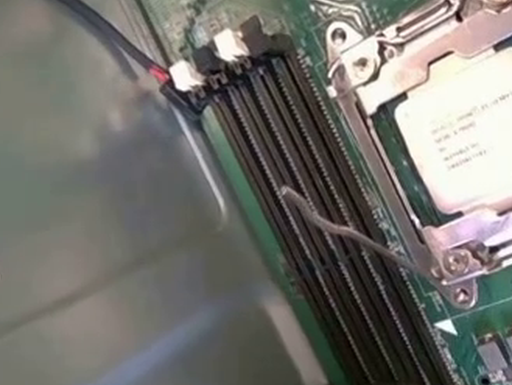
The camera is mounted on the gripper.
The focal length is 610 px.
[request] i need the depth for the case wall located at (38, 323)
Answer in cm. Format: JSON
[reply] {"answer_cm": 15.3}
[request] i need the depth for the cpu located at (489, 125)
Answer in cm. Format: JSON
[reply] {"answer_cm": 17.7}
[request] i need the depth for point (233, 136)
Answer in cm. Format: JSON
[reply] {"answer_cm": 22.4}
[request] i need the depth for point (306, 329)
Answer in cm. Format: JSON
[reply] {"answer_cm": 23.2}
